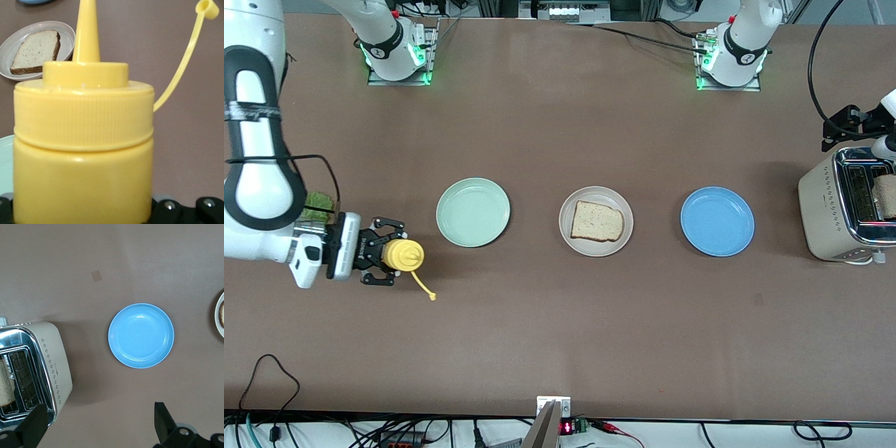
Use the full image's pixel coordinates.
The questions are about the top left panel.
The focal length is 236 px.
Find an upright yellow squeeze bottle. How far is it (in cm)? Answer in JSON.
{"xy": [83, 148], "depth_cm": 7.5}
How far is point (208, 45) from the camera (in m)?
0.479
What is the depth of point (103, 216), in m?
0.079
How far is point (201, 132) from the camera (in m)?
0.368
